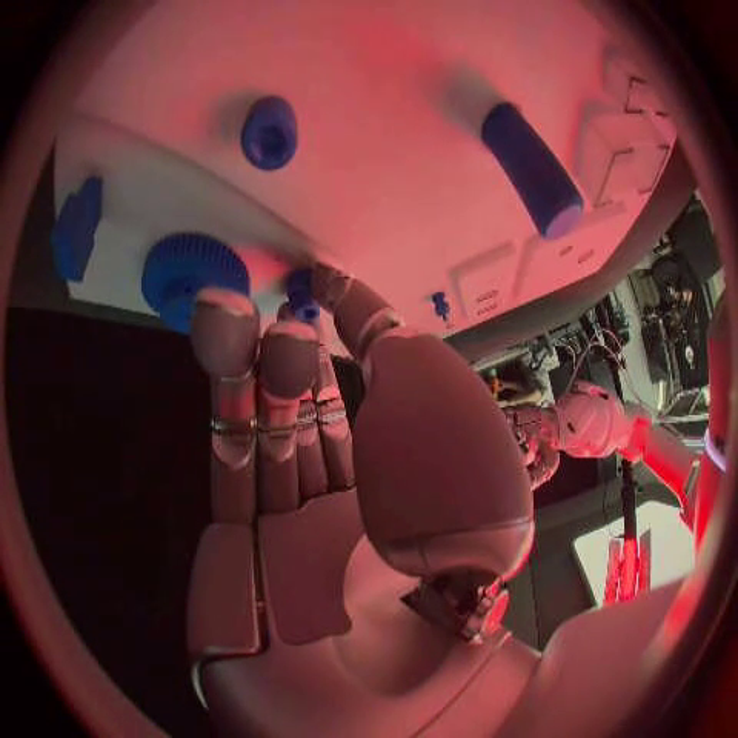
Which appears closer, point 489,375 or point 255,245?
point 255,245

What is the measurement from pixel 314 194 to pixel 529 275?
0.21m

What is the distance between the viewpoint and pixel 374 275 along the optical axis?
132 mm

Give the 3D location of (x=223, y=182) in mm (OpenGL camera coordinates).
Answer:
(-49, 53, -52)

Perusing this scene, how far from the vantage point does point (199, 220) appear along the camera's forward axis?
0.204ft

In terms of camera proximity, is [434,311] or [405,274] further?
[434,311]

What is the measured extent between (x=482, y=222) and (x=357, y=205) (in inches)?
2.89

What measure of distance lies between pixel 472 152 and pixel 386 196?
0.04m

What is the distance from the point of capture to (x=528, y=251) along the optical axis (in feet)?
0.41

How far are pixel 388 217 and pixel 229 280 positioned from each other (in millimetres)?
78

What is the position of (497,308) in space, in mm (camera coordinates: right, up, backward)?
(165, 59, -220)

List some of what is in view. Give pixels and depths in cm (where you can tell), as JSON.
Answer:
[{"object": "round blue peg", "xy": [269, 134]}, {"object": "blue toothed wheel", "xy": [183, 269], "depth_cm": 6.6}]

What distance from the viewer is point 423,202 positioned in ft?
0.26

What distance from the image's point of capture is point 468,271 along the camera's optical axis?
140mm

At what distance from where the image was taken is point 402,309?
0.621ft

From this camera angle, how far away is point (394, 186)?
7.0 cm

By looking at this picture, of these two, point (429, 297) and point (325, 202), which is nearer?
point (325, 202)

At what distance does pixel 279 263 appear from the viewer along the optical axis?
0.334 ft
